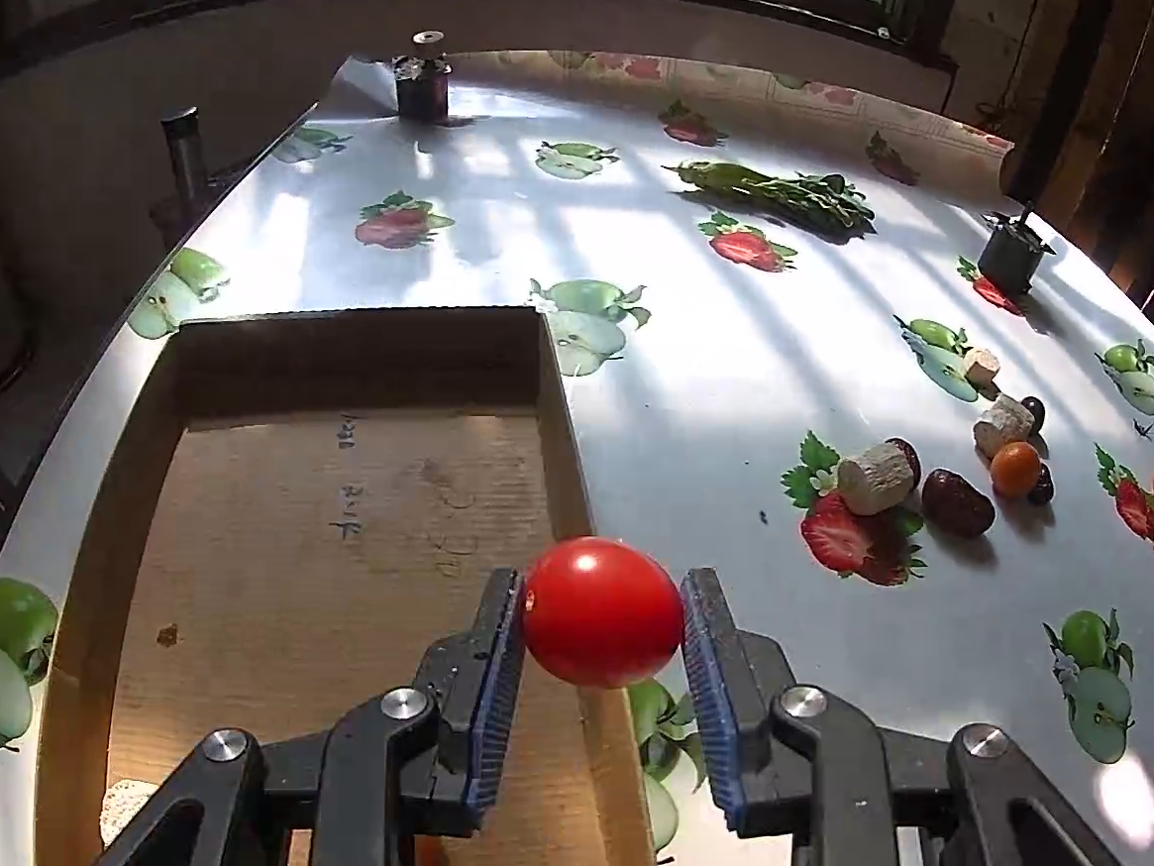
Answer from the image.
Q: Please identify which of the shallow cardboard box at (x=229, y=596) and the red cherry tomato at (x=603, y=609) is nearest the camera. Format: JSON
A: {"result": "red cherry tomato"}
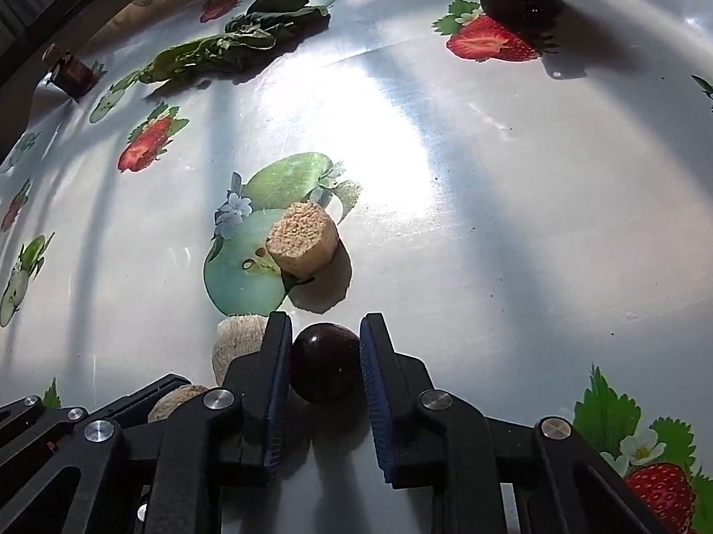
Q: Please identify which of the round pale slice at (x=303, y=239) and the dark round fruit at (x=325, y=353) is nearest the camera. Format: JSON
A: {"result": "dark round fruit"}
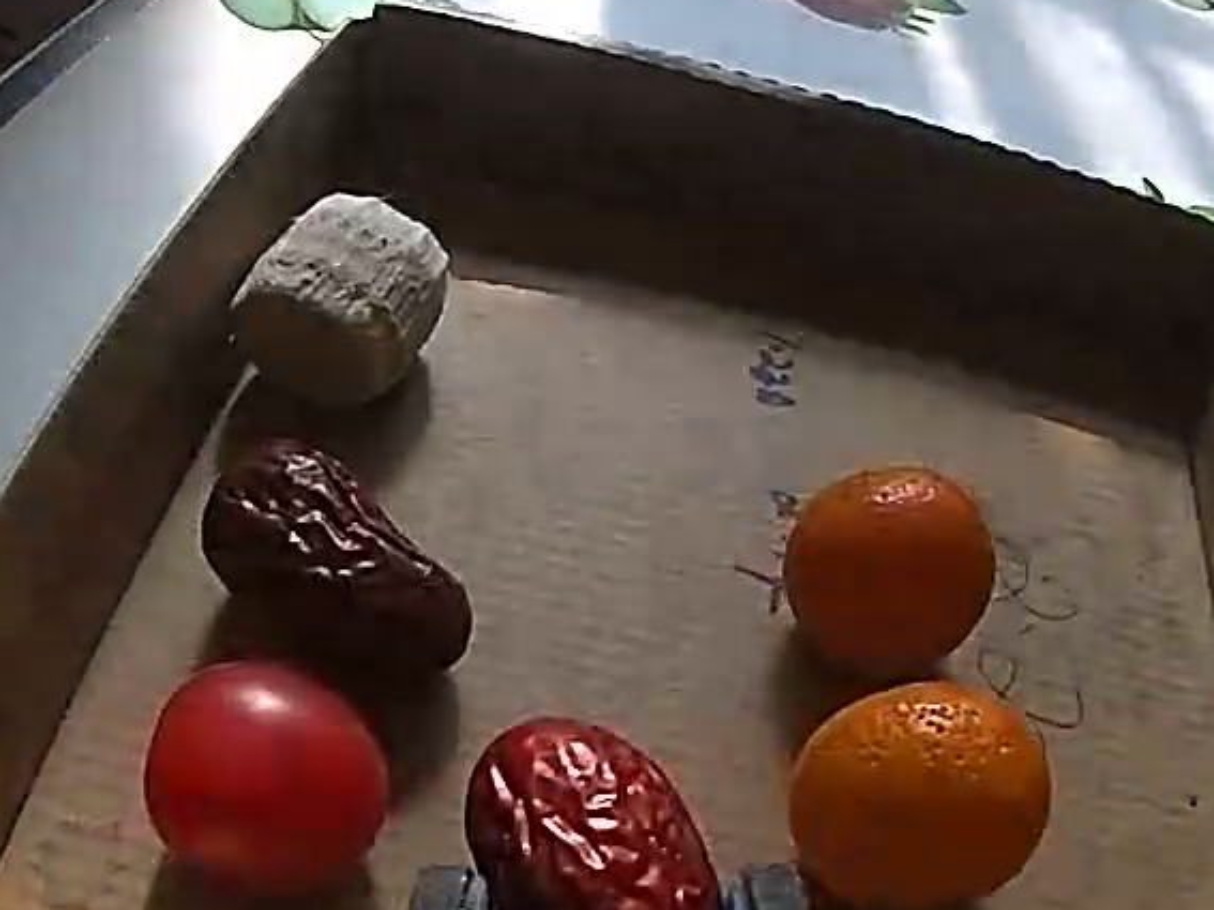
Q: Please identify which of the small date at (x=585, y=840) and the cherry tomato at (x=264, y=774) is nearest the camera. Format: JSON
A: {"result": "small date"}
